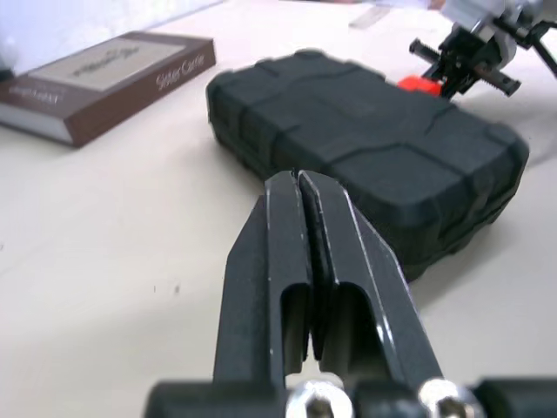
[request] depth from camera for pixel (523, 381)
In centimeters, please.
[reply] 4.9 cm
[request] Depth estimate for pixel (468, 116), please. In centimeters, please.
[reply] 23.7 cm
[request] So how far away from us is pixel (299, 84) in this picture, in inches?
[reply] 11.2 in
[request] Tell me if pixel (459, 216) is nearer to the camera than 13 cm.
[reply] no
